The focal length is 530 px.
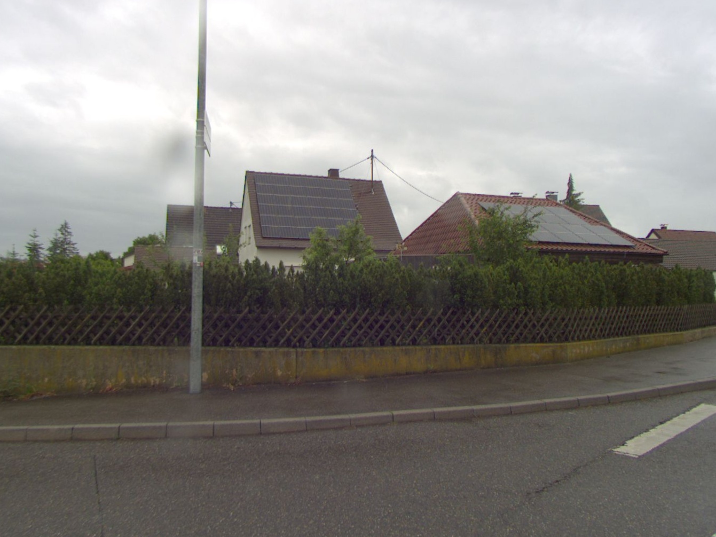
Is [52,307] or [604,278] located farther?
[604,278]

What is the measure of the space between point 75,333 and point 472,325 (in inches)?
254

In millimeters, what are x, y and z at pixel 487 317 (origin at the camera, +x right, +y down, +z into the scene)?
(2138, 784, 9149)

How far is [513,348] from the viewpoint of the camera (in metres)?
9.22

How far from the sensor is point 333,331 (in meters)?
8.01

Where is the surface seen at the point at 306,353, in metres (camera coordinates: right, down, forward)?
(-0.77, 1.19, 7.76)

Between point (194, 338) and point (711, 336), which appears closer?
point (194, 338)

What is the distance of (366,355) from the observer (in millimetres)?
8110

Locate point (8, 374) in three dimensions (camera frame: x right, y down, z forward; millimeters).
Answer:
(-5048, 1484, 7186)

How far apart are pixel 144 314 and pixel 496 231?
10353mm

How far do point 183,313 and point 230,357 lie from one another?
3.12 feet

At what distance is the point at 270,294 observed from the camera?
807 cm

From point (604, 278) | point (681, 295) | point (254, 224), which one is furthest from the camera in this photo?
point (254, 224)

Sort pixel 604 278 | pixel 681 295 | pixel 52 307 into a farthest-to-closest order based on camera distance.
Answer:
pixel 681 295 → pixel 604 278 → pixel 52 307

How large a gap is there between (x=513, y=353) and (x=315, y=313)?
3554 mm

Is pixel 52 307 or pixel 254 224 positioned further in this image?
pixel 254 224

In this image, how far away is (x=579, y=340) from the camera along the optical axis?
9.97m

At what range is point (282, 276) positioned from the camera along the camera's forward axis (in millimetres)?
8276

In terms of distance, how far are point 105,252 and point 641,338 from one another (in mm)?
36314

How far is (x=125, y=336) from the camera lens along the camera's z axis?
7.65m

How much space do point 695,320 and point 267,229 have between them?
2158cm

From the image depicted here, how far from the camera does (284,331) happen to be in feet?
25.5

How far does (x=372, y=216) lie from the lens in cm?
3385
